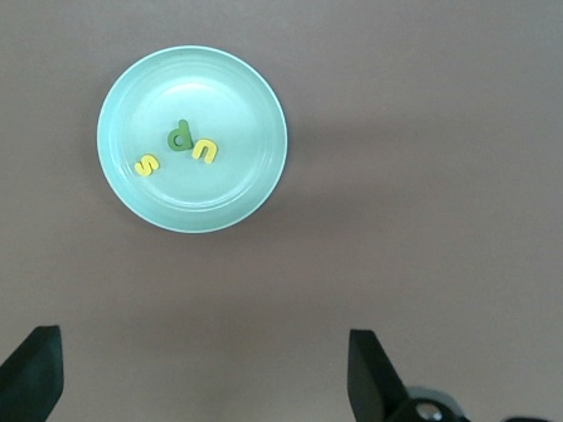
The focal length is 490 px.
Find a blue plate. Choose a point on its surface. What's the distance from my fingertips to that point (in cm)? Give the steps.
Where the fingertips would meet: at (210, 341), depth ≈ 16.4 cm
Blue plate: at (193, 127), depth ≈ 52.9 cm
Ahead = object depth - fingertip depth = 52.9 - 16.4 = 36.5 cm
Right of the fingertips ≈ -4.2 cm
Down from the fingertips ≈ -9.9 cm
Total distance = √(ahead² + right² + down²) = √(36.5² + (-4.2)² + (-9.9)²) = 38.1 cm
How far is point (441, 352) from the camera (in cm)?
57.8
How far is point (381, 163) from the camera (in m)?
0.54
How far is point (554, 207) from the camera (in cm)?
54.6
